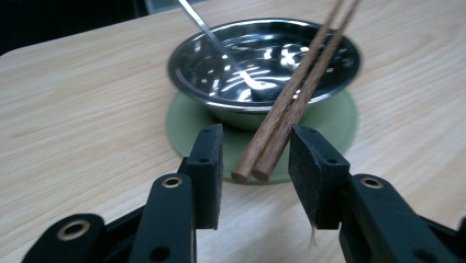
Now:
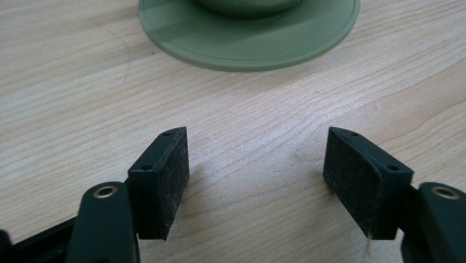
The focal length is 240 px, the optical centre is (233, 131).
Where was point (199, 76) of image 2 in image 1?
[234, 192]
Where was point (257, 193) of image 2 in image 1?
out of view
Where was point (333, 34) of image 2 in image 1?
[344, 138]
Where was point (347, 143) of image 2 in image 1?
on the gripper
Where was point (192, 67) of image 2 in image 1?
[225, 183]
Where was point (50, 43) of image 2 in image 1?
[87, 169]
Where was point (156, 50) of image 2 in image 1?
hidden
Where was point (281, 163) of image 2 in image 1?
out of view
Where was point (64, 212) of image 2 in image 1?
out of view
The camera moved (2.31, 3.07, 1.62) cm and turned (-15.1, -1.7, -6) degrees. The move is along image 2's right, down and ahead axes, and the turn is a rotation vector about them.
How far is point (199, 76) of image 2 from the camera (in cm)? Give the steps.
Match in image 1: (234, 192)
Lens distortion: small
With the camera's turn undone = (234, 192) rotated by (15.1, 1.7, 6) degrees = (238, 128)
Shift in y = 128 − 76 = 52 px
Pixels from centre = 128 − 131 = -3 px
Depth = (focal length × move down − pixels from centre × move ahead) / shift = (240 × 3.07 − (-3) × 1.62) / 52 = (736.8 − (-4.86)) / 52 = 741.66 / 52 = 14.3 cm
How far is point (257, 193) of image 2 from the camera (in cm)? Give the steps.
Match in image 1: out of view, so can't triangulate
Estimated depth ≈ 10.5 cm
